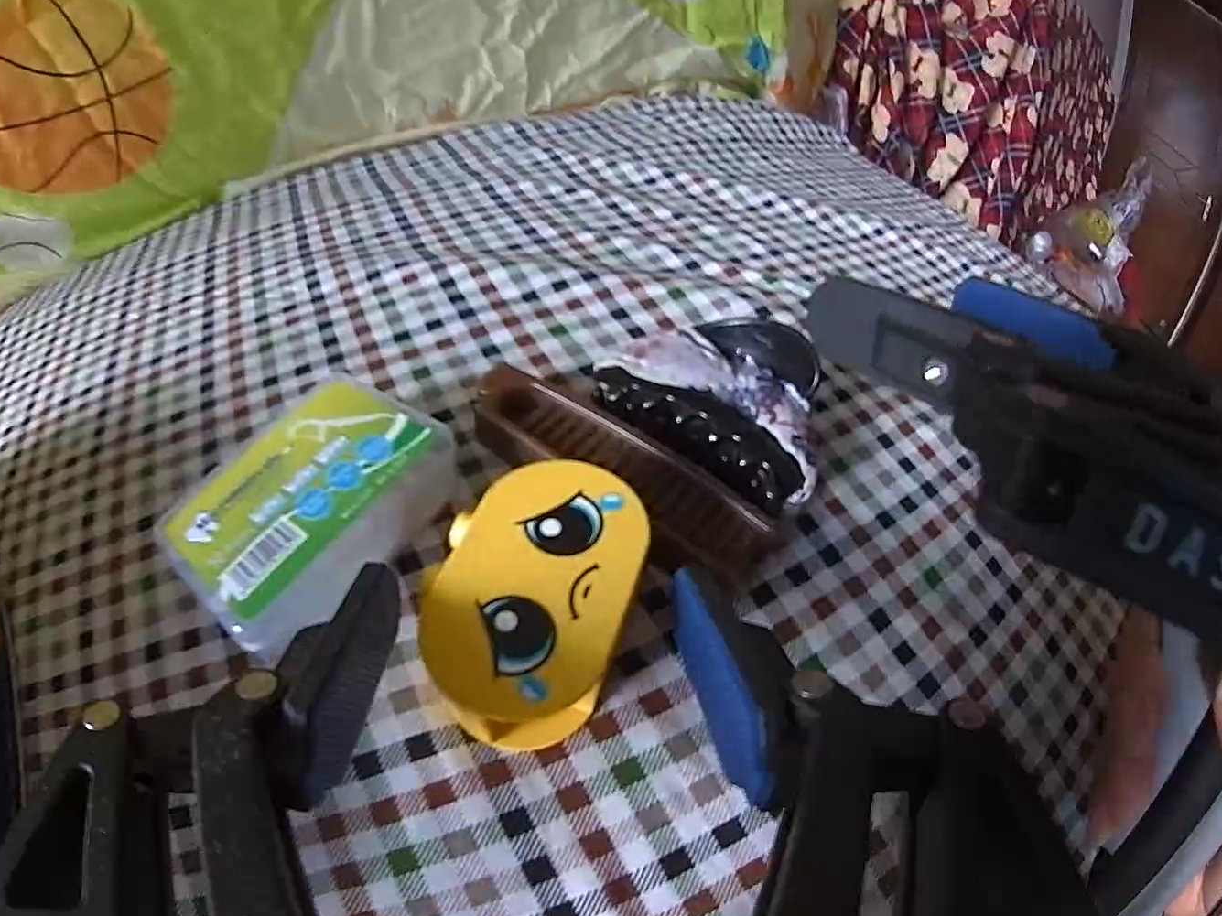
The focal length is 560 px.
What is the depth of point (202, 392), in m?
0.197
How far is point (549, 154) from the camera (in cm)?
33.8
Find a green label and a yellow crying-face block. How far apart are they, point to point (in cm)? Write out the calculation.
Green label: at (317, 469), depth ~ 13.6 cm
Yellow crying-face block: at (525, 606), depth ~ 10.6 cm
Gap in the image plane ~ 5.9 cm
Depth gap = 13.6 - 10.6 = 3.0 cm
Straight-line distance = sqrt(gap in the image plane**2 + depth gap**2) = sqrt(5.9**2 + 3.0**2) = 6.6 cm
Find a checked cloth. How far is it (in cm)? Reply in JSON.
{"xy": [601, 862], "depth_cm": 9.3}
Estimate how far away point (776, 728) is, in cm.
6.6
